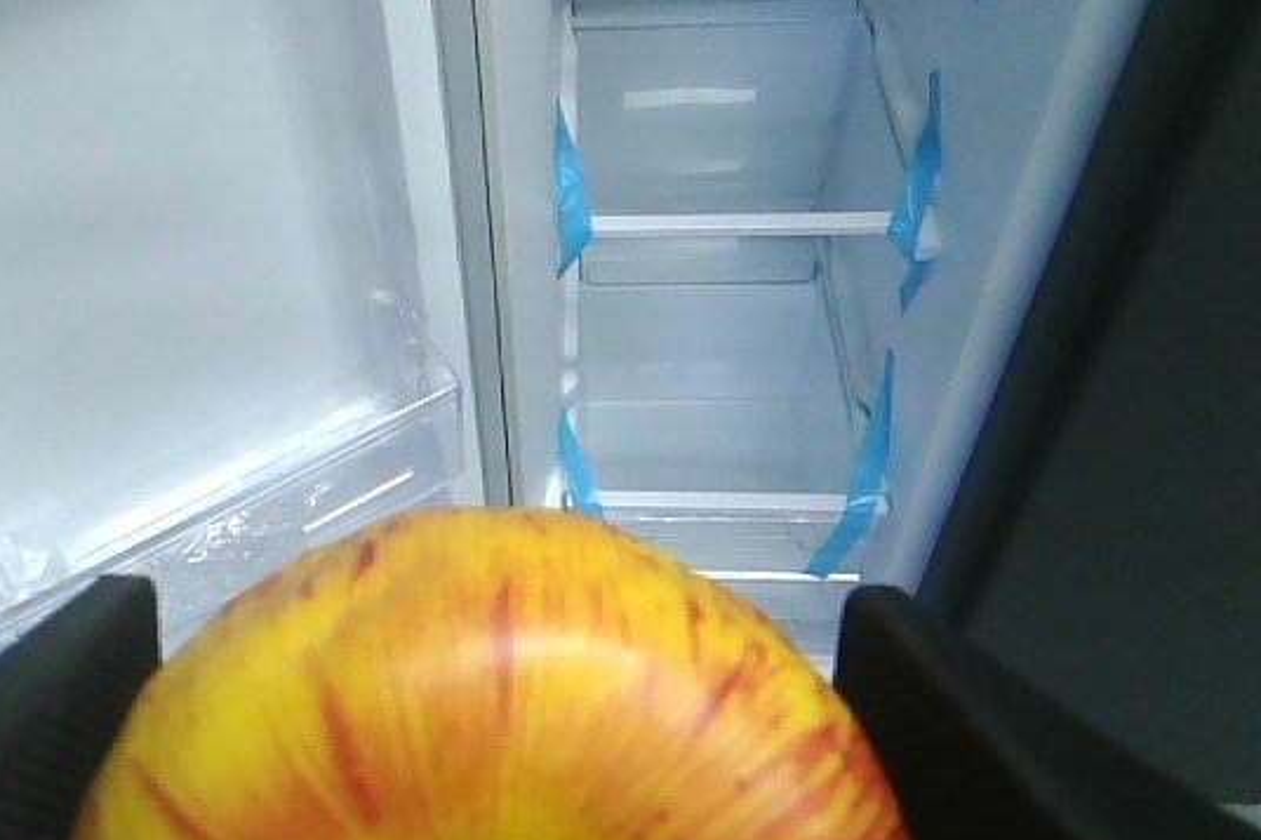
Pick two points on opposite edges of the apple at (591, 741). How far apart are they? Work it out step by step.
Actual size ≈ 6.1 cm
Opposite edges: (116, 741), (866, 741)
Apparent size = 866 - 116 = 750 px
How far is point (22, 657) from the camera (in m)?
0.100
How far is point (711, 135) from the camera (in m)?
1.244
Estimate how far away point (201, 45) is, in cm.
51.8
